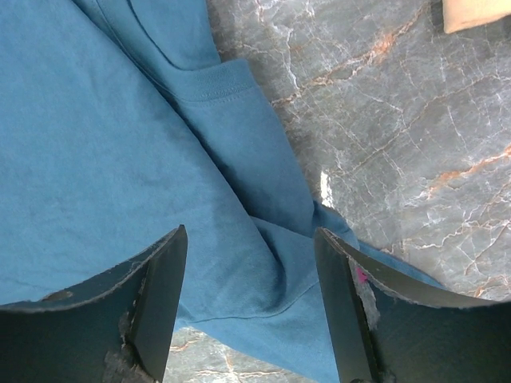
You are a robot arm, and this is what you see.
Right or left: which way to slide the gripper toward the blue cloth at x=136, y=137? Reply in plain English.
My answer: left.

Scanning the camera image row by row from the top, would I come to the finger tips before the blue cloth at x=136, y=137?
No.

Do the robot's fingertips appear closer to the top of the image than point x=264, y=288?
Yes.

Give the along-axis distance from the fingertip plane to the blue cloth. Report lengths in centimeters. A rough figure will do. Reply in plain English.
It's 8 cm.

